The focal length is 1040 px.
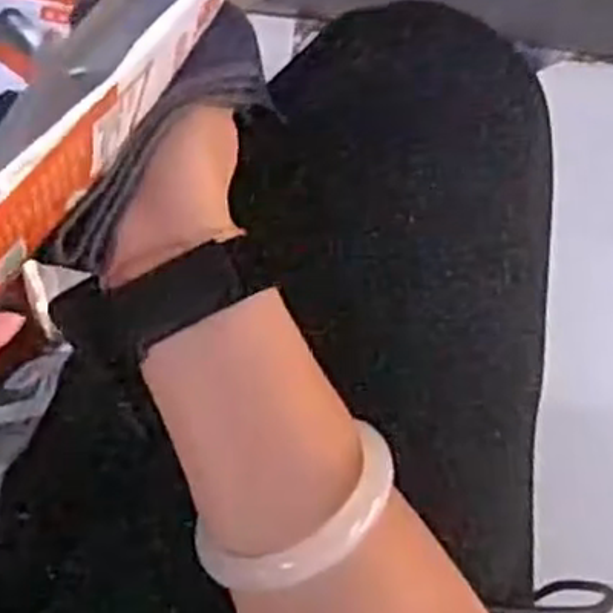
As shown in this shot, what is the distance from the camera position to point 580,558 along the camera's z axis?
0.978m

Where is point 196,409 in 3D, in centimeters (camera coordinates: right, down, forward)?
(-3.9, 3.6, 36.9)

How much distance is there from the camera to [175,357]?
369mm

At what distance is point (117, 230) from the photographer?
0.366m

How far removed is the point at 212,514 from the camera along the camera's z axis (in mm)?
370

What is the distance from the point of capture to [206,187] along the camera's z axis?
37.7cm

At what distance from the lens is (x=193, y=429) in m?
0.369

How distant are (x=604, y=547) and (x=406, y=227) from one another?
1.990 ft

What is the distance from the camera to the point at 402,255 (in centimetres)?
46.5

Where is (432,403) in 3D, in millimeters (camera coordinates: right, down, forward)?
(54, 41, 461)

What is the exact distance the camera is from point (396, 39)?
0.448 m

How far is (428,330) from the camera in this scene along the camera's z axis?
0.461 m

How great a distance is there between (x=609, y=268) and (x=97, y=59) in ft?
2.498

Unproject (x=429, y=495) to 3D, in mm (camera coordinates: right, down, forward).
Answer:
(52, 79, 459)

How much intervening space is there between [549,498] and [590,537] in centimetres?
4.7
